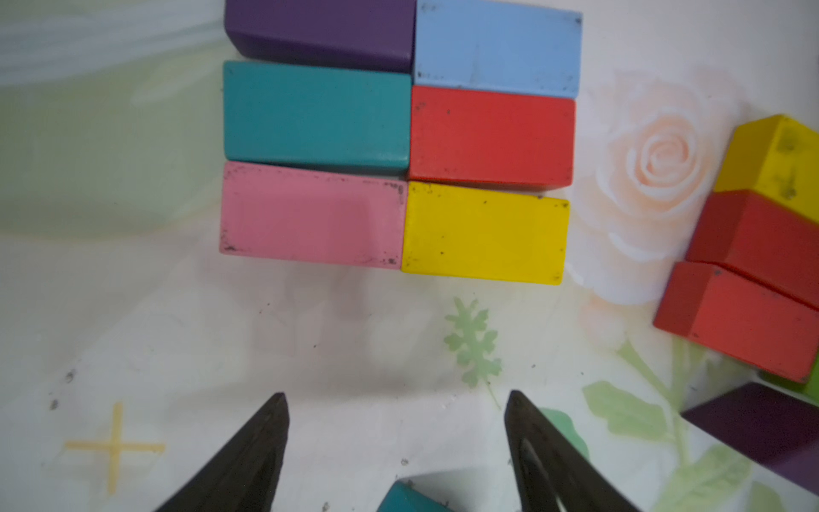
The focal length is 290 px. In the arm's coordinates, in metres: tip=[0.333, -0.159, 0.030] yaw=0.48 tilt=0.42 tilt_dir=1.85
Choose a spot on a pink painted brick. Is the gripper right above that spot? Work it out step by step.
Pink painted brick: at (294, 214)
Going straight down, the gripper lands at: (396, 378)
Error right in the image ≈ -0.035 m
Error up in the image ≈ 0.061 m
Image right, in the arm's axes = (cos(yaw), sin(yaw)) = (cos(0.48), sin(0.48)) = (0.887, 0.462)
Image up, in the arm's axes = (-sin(yaw), cos(yaw)) = (-0.462, 0.887)
Move = error right × image right + error up × image up = -0.035 × (0.887, 0.462) + 0.061 × (-0.462, 0.887) = (-0.059, 0.038) m
Target = tip + move = (0.333, -0.159) + (-0.059, 0.038) = (0.274, -0.121) m
Distance to move = √((-0.059)² + 0.038²) = 0.070 m
Lined up (within 0.02 m)? 0.070 ≥ 0.02, so no
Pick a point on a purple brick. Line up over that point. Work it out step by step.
Purple brick: at (359, 34)
Going straight down, the gripper lands at: (396, 378)
Error right in the image ≈ -0.012 m
Error up in the image ≈ 0.117 m
Image right, in the arm's axes = (cos(yaw), sin(yaw)) = (cos(0.48), sin(0.48)) = (0.887, 0.462)
Image up, in the arm's axes = (-sin(yaw), cos(yaw)) = (-0.462, 0.887)
Move = error right × image right + error up × image up = -0.012 × (0.887, 0.462) + 0.117 × (-0.462, 0.887) = (-0.065, 0.098) m
Target = tip + move = (0.333, -0.159) + (-0.065, 0.098) = (0.268, -0.061) m
Distance to move = √((-0.065)² + 0.098²) = 0.118 m
Lined up before moving (within 0.02 m)? 0.118 ≥ 0.02, so no
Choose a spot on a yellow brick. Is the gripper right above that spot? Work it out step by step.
Yellow brick: at (473, 233)
Going straight down, the gripper lands at: (396, 378)
Error right in the image ≈ 0.026 m
Error up in the image ≈ 0.055 m
Image right, in the arm's axes = (cos(yaw), sin(yaw)) = (cos(0.48), sin(0.48)) = (0.887, 0.462)
Image up, in the arm's axes = (-sin(yaw), cos(yaw)) = (-0.462, 0.887)
Move = error right × image right + error up × image up = 0.026 × (0.887, 0.462) + 0.055 × (-0.462, 0.887) = (-0.002, 0.061) m
Target = tip + move = (0.333, -0.159) + (-0.002, 0.061) = (0.331, -0.098) m
Distance to move = √((-0.002)² + 0.061²) = 0.061 m
Lined up (within 0.02 m)? 0.061 ≥ 0.02, so no
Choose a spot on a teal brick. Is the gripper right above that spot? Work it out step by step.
Teal brick: at (317, 118)
Going straight down, the gripper lands at: (396, 378)
Error right in the image ≈ -0.026 m
Error up in the image ≈ 0.090 m
Image right, in the arm's axes = (cos(yaw), sin(yaw)) = (cos(0.48), sin(0.48)) = (0.887, 0.462)
Image up, in the arm's axes = (-sin(yaw), cos(yaw)) = (-0.462, 0.887)
Move = error right × image right + error up × image up = -0.026 × (0.887, 0.462) + 0.090 × (-0.462, 0.887) = (-0.065, 0.068) m
Target = tip + move = (0.333, -0.159) + (-0.065, 0.068) = (0.268, -0.091) m
Distance to move = √((-0.065)² + 0.068²) = 0.094 m
Lined up (within 0.02 m)? 0.094 ≥ 0.02, so no
